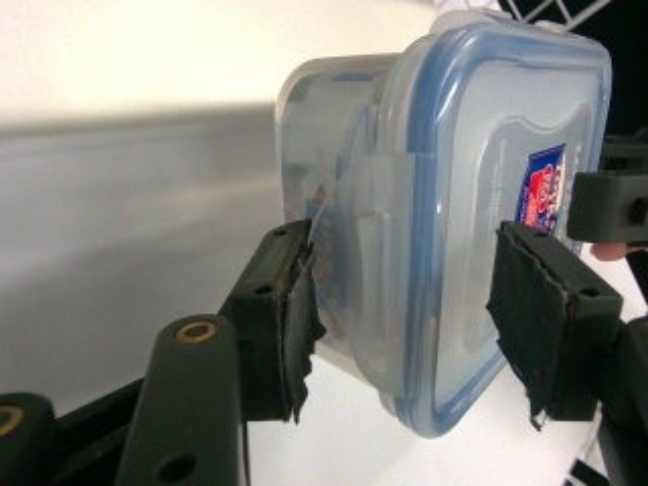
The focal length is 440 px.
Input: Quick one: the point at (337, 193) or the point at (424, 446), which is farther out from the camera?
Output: the point at (424, 446)
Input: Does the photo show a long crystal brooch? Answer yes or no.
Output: no
